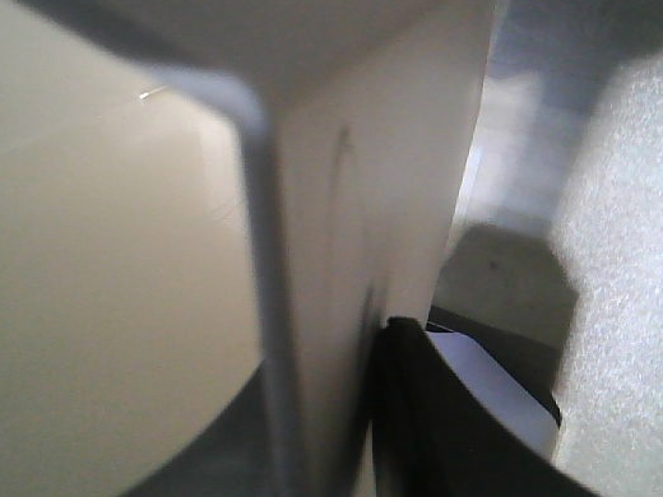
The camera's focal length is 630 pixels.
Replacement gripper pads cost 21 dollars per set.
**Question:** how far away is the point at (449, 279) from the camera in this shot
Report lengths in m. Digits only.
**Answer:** 0.797

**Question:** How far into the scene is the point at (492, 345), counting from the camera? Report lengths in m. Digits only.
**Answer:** 0.788

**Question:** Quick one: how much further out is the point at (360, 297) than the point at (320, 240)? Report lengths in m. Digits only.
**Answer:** 0.025

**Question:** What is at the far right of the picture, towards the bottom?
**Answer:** It is a speckled, light grey surface, lit more brightly than the shadowed area beside it.

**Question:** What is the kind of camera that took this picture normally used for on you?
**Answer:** Seeing what the gripper is near.

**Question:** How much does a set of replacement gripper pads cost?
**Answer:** A set of replacement gripper pads costs 21 dollars.

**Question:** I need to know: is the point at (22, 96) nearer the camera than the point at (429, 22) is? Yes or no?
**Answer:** No

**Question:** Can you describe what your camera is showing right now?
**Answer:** A blurry, pale beige or grey surface with a raised edge fills much of the view, very close to the camera. Dark, out-of-focus shapes are at the bottom, next to a flat, pale object with a dark edge. On the right is a speckled grey surface with shadows across it.

